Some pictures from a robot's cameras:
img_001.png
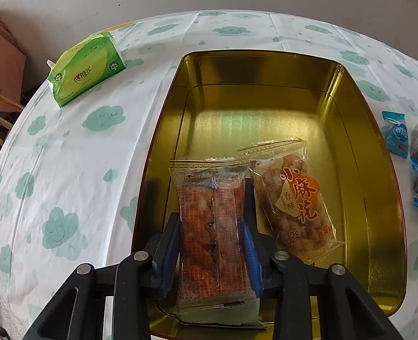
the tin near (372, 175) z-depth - 12.2 centimeters.
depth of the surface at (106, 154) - 19.1 centimeters.
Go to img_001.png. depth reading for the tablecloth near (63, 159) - 19.8 centimeters.
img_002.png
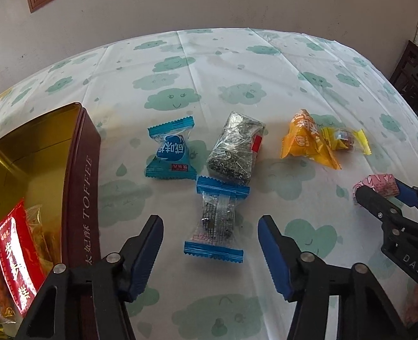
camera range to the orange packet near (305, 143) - 15.2 centimeters.
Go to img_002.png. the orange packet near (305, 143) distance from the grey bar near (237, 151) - 6.1 centimeters.
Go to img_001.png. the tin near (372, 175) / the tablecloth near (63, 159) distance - 33.0 centimeters.
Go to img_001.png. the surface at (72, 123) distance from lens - 22.8 centimeters.
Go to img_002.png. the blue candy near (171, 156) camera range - 16.0 centimeters.
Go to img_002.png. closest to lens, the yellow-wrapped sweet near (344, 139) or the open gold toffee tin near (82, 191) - The open gold toffee tin.
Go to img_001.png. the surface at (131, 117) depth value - 21.1 centimeters.
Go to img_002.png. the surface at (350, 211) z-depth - 15.3 centimeters.
